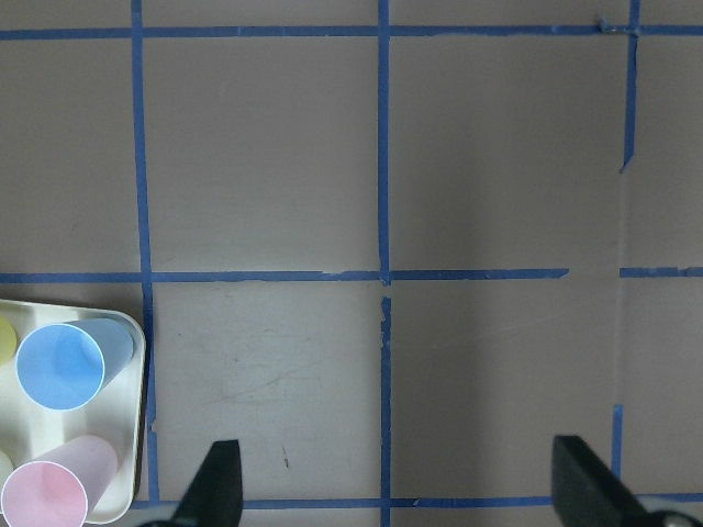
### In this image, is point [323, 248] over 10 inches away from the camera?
yep

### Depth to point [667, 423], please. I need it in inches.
20.8 inches

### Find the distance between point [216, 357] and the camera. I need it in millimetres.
518 millimetres

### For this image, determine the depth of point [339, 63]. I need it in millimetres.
496 millimetres

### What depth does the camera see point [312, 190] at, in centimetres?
50.5 centimetres

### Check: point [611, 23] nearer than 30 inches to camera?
yep

